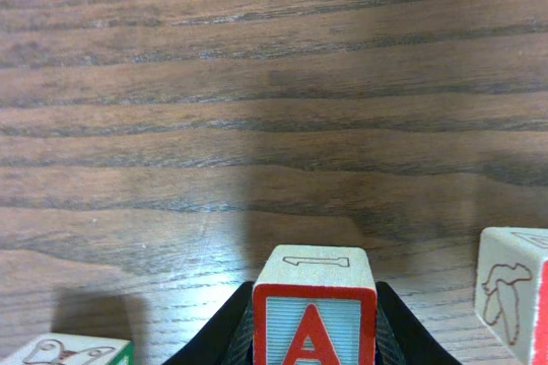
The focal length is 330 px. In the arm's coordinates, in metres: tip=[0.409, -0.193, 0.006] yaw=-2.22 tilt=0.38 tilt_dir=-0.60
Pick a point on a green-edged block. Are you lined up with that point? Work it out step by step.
Green-edged block: at (70, 350)
Spot straight below the gripper: (307, 299)
Gap right in the image ~ -0.074 m
Gap up in the image ~ -0.021 m
Image right, in the arm's axes = (cos(yaw), sin(yaw)) = (cos(-2.22), sin(-2.22)) = (-0.605, -0.797)
Image up, in the arm's axes = (-sin(yaw), cos(yaw)) = (0.797, -0.605)
Move = gap right * image right + gap up * image up = -0.074 * (-0.605, -0.797) + (-0.021) * (0.797, -0.605) = (0.028, 0.072) m
New position = tip + move = (0.409, -0.193) + (0.028, 0.072) = (0.437, -0.121) m
Distance to move = sqrt(0.028**2 + 0.072**2) = 0.077 m
Lined up (within 0.02 m)? 0.077 >= 0.02, so no
